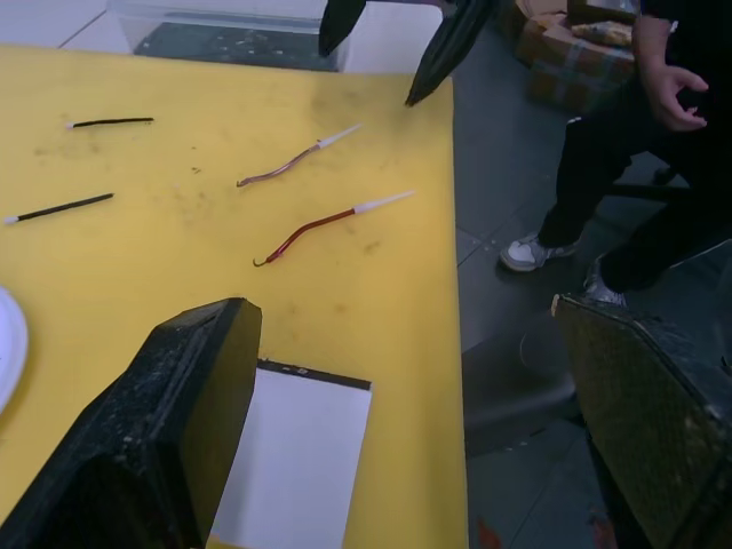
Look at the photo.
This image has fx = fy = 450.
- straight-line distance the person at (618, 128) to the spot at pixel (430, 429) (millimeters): 939
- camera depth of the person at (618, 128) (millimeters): 898
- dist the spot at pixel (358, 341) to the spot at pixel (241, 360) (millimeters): 115
